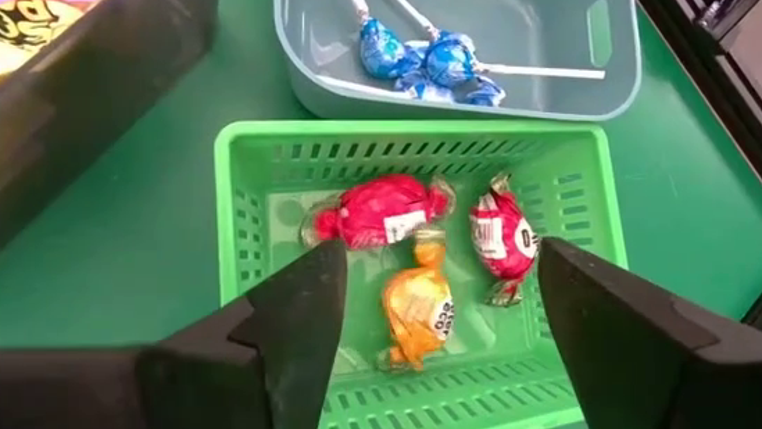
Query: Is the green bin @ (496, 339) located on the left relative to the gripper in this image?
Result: no
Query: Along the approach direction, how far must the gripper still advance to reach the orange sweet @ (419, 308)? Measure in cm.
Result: ~6.0 centimeters
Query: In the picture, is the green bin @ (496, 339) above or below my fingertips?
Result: below
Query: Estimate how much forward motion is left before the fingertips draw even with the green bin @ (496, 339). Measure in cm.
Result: ~7.9 centimeters
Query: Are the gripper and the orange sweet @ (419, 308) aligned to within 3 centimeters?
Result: no
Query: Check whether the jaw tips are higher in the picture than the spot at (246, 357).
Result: yes
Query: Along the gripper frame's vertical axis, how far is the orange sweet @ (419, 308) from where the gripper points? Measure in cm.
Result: down 5.5 centimeters
